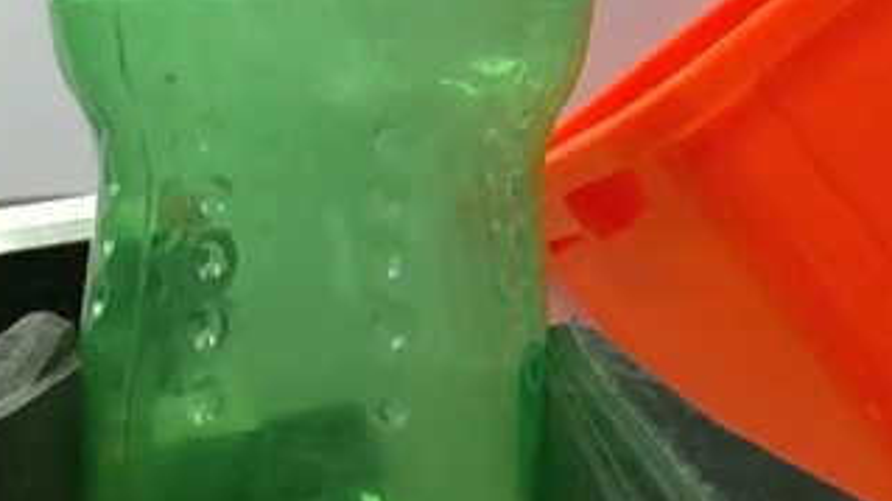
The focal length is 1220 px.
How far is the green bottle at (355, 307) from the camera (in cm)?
12.5
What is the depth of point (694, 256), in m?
0.540
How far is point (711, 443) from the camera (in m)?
0.102
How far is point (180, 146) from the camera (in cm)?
11.7
